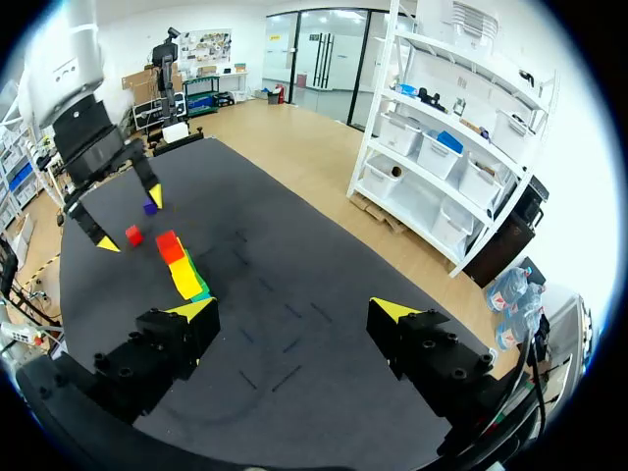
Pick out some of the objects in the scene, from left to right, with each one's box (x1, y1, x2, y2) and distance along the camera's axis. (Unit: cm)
- red block: [126, 226, 143, 246], 34.0 cm
- purple block: [143, 198, 158, 216], 41.1 cm
- red block: [156, 231, 184, 265], 23.9 cm
- yellow block: [169, 256, 202, 299], 24.5 cm
- white storage shelf: [355, 180, 465, 264], 146.5 cm
- white plastic bin: [363, 155, 404, 199], 138.8 cm
- white storage shelf: [369, 139, 493, 225], 104.3 cm
- white plastic bin: [380, 112, 421, 156], 115.1 cm
- white plastic bin: [417, 133, 462, 180], 103.8 cm
- white plastic bin: [432, 197, 474, 248], 114.3 cm

